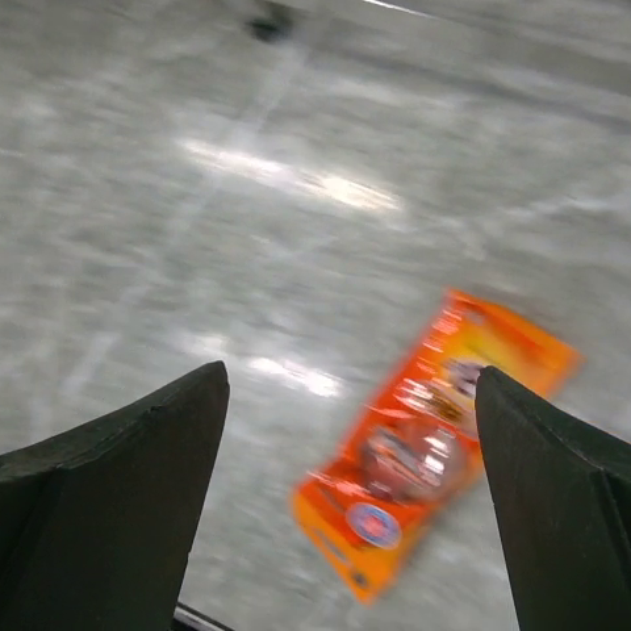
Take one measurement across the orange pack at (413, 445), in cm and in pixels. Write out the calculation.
Actual span ≈ 17.7 cm
Edge pixels: (323, 552), (522, 318)
Span in the image = sqrt((522 - 323)^2 + (552 - 318)^2) = 307 px
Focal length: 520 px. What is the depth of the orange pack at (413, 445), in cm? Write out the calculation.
Distance from the camera = focal length * actual span / span in the image = 520 * 17.7 / 307 = 30.0 cm
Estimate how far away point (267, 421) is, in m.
0.322
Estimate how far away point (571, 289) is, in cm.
27.2
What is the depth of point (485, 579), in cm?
29.2
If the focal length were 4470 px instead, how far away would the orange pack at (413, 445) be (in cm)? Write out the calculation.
Distance from the camera = focal length * actual span / span in the image = 4470 * 17.7 / 307 = 257.7 cm
